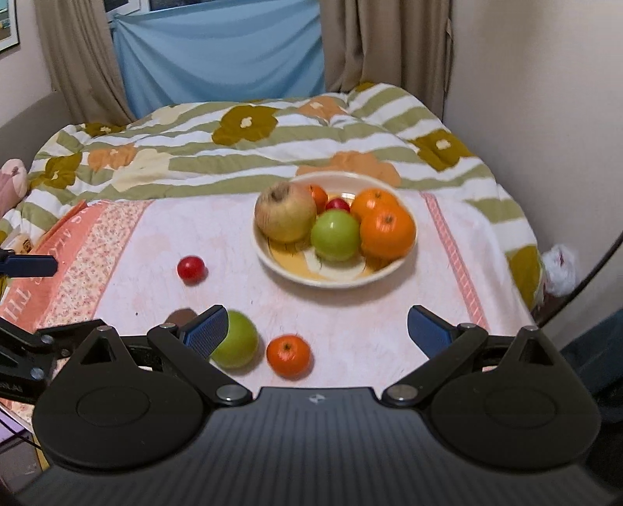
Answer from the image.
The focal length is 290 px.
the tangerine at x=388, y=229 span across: 6 cm.
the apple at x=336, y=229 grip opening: 5 cm.
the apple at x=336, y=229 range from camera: 31 cm.
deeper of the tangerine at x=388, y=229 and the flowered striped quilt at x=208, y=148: The flowered striped quilt.
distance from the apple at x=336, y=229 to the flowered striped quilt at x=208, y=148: 81 cm.
